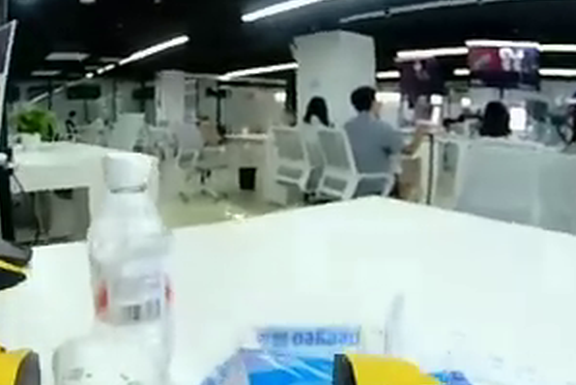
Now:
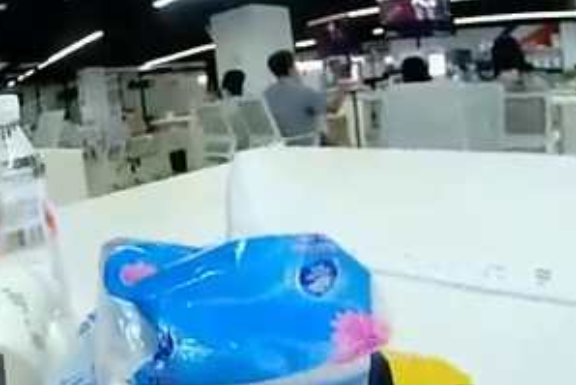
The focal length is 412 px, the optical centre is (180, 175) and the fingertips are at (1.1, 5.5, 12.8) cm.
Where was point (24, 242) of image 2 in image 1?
[139, 316]
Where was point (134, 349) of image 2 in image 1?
out of view
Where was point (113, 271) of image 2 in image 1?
out of view
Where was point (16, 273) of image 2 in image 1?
[133, 354]
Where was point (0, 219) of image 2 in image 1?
[117, 289]
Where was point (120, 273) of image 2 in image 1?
out of view
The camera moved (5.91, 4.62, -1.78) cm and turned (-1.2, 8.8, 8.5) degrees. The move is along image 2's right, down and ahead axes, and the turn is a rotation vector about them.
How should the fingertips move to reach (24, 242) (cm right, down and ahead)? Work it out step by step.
Match in image 1: (139, 316)
Lens distortion: small
Corrected for the turn = (139, 316) rotated by (1.2, -8.8, -8.5) degrees = (96, 319)
Disparity in y = 319 - 242 = 77 px
Pixels from centre = 319 - 175 = 144 px
Depth = (focal length × move down - pixels from centre × move ahead) / disparity = (412 × 4.62 - 144 × (-1.78)) / 77 = (1903.44 - (-256.32)) / 77 = 2159.76 / 77 = 28.0 cm
Right of the camera ≈ -11.4 cm
Down from the camera ≈ 4.9 cm
From the fingertips = (right, down, depth) - fingertips = (-11.4, 4.9, 28.0) - (1.1, 5.5, 12.8) = (-12.5, -0.6, 15.2) cm
Between the fingers? no
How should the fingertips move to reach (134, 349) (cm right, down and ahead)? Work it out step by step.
Match in image 1: out of view, so can't triangulate
Depth by eye ≈ 16.6 cm
Right of the camera ≈ -2.0 cm
Down from the camera ≈ 7.5 cm
From the fingertips = (right, down, depth) - fingertips = (-2.0, 7.5, 16.6) - (1.1, 5.5, 12.8) = (-3.1, 2.0, 3.8) cm
Between the fingers? no
